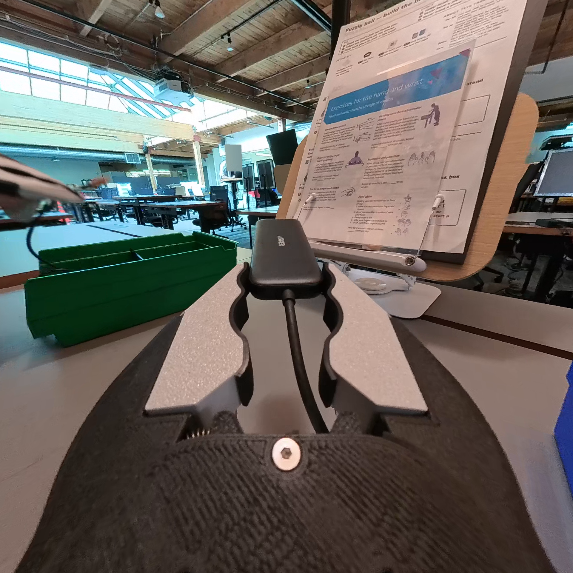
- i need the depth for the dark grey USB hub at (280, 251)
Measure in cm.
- ~14.9 cm
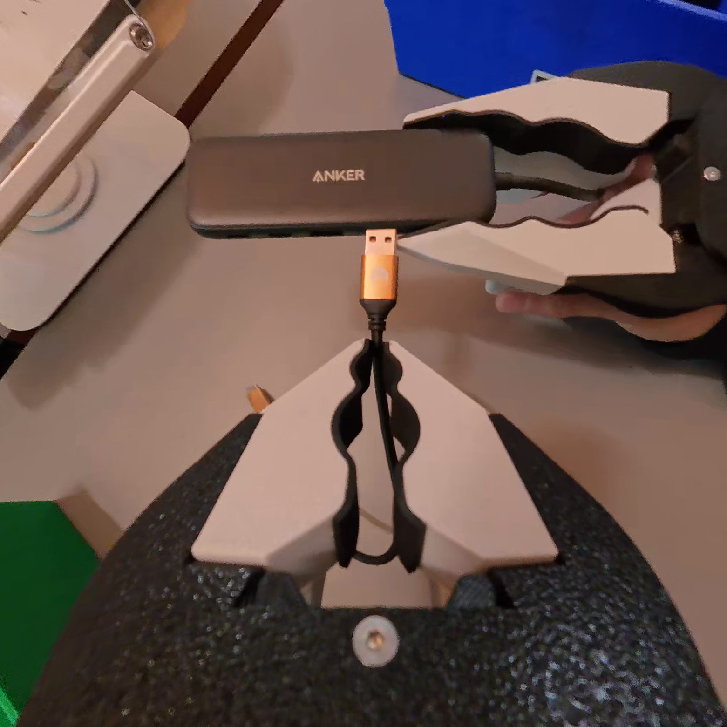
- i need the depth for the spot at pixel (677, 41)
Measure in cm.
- ~20.0 cm
